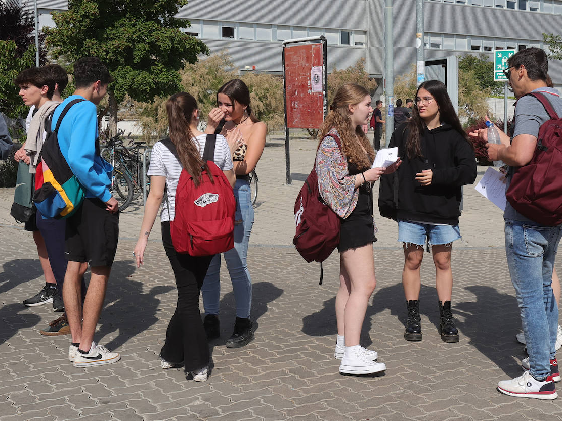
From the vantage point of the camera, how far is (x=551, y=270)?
13.4 feet

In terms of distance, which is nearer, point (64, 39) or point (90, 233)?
point (90, 233)

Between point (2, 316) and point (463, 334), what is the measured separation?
148 inches

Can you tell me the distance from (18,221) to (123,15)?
66.6ft

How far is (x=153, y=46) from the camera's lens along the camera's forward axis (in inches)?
964

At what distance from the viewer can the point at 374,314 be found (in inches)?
227

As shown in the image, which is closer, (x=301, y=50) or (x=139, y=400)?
(x=139, y=400)

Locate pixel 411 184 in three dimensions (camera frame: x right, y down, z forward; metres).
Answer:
(0.95, -0.19, 4.96)

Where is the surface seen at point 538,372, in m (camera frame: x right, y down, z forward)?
(1.46, 0.92, 3.91)

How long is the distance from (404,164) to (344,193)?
99 centimetres

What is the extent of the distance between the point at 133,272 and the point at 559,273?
4.51m

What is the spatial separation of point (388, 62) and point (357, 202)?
11319 mm

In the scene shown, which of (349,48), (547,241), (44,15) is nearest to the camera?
(547,241)

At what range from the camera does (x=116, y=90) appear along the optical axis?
81.8 feet

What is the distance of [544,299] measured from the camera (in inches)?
160

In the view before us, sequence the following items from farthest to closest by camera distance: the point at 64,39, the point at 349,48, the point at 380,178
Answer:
the point at 349,48, the point at 64,39, the point at 380,178

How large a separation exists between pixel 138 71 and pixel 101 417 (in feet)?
73.5

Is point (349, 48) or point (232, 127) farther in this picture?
point (349, 48)

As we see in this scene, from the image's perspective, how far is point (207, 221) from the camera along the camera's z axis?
160 inches

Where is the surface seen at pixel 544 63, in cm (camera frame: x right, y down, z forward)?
(153, -86, 400)

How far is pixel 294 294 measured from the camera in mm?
6434

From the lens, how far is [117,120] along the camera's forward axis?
94.0 feet

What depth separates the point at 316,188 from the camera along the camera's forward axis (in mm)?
4327
